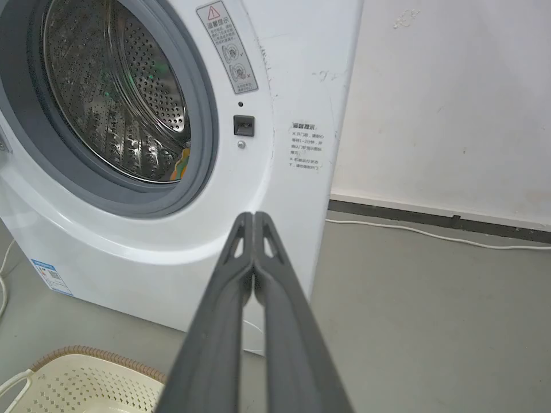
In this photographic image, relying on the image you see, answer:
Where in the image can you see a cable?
[430,234]

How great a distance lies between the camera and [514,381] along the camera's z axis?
0.56 m

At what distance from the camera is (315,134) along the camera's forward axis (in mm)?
265

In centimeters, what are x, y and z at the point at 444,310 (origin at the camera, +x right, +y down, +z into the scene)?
(38.6, 23.9, 68.2)

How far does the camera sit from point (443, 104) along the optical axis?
2.364ft

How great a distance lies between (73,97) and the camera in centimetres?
46.0

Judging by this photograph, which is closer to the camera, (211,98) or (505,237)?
(211,98)

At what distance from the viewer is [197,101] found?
0.939 ft

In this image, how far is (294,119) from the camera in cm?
26.1

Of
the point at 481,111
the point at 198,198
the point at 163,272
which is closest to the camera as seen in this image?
the point at 198,198

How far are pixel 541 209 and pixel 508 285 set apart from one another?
247 mm

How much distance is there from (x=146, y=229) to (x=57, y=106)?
0.859 feet

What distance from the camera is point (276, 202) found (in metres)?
0.32

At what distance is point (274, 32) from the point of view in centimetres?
22.4

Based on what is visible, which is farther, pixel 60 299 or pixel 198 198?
pixel 60 299

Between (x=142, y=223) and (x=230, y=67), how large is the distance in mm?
283

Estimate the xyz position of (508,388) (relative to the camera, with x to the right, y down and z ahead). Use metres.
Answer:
(0.439, 0.344, 0.553)

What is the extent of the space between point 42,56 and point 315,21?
0.43 m
